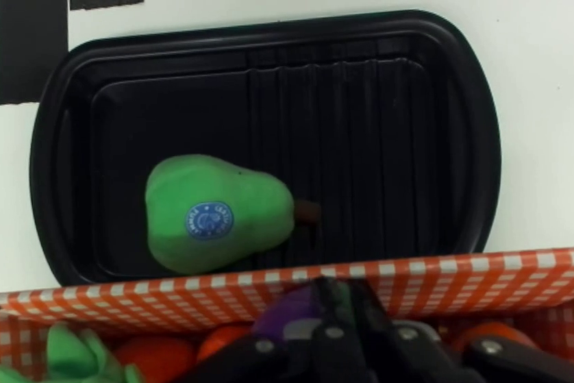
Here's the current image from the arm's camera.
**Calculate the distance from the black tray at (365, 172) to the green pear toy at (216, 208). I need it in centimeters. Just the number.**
10.0

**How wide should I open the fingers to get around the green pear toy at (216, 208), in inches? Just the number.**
1.9

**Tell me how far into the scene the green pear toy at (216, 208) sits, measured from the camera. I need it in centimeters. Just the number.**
24.1

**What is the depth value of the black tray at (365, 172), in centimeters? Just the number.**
29.1

